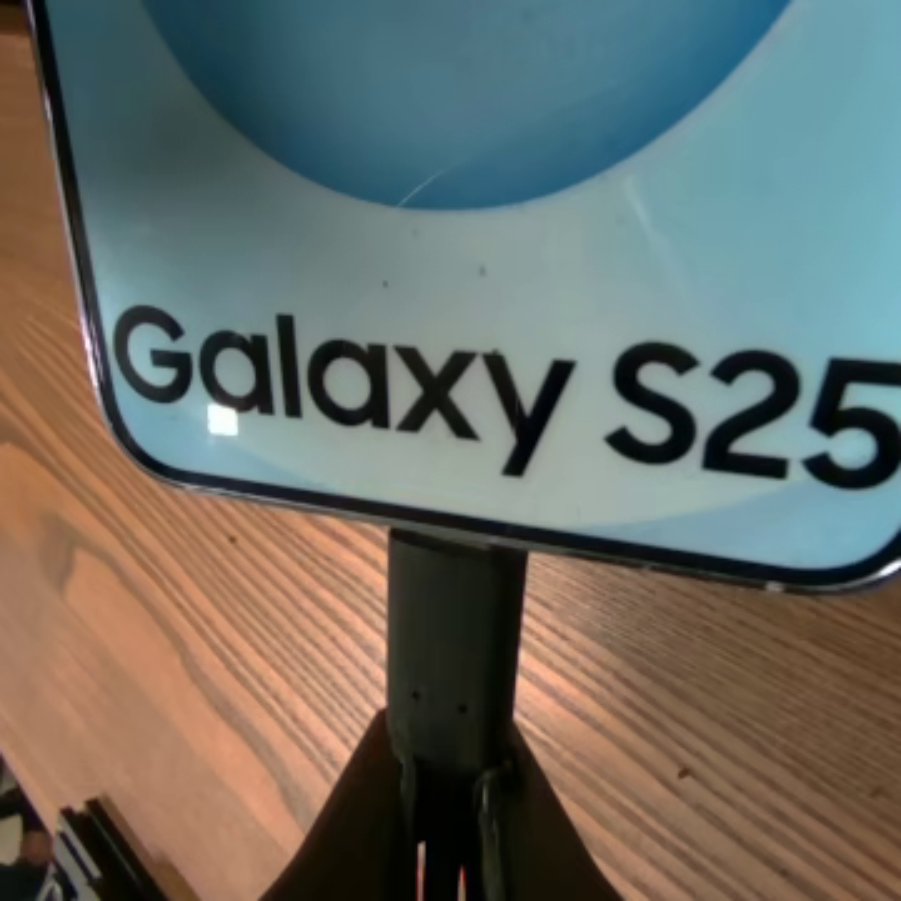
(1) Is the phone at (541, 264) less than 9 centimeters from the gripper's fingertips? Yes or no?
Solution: Yes.
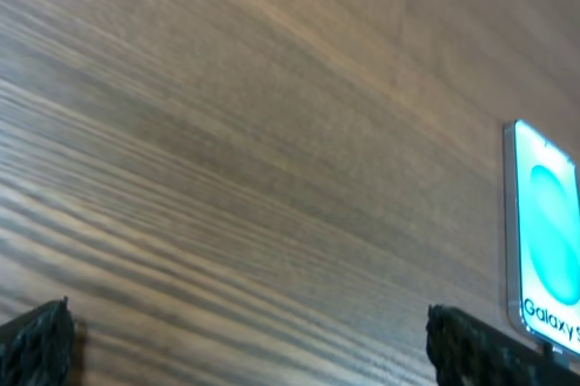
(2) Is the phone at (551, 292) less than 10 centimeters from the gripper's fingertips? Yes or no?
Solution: No.
